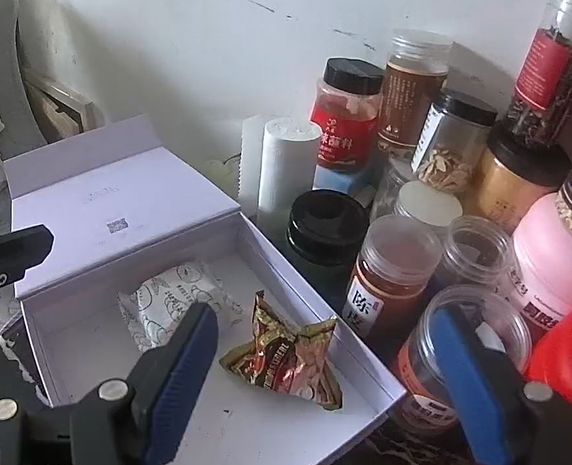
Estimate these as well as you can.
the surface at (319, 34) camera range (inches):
18
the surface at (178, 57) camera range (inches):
23
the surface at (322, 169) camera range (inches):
17
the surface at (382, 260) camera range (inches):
11
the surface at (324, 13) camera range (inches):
17
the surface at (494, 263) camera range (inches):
11
